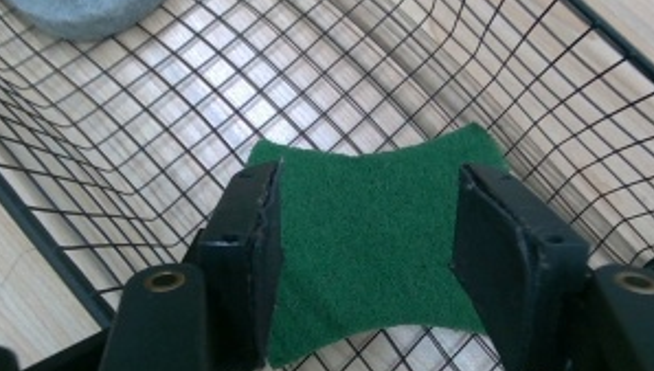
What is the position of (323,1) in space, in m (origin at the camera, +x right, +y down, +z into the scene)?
(-0.001, -0.083, 0.212)

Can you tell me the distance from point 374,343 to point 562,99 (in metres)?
0.130

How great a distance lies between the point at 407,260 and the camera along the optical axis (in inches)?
6.34

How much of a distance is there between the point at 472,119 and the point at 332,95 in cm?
6.0

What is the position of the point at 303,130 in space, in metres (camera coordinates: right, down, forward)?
(-0.010, -0.023, 0.197)

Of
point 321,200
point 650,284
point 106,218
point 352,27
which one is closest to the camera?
point 650,284

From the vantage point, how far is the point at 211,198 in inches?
7.46

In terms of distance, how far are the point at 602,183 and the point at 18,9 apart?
250 mm

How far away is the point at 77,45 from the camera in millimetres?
204

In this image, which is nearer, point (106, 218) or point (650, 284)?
point (650, 284)

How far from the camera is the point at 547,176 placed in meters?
0.196

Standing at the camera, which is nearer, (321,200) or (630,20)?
(321,200)

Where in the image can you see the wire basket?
[567,47]

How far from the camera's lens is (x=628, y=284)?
6.6cm

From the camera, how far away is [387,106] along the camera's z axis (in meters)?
0.201

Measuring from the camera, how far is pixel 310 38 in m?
0.207

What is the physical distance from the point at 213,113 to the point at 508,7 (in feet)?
0.461

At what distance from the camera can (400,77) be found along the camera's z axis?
0.204 meters
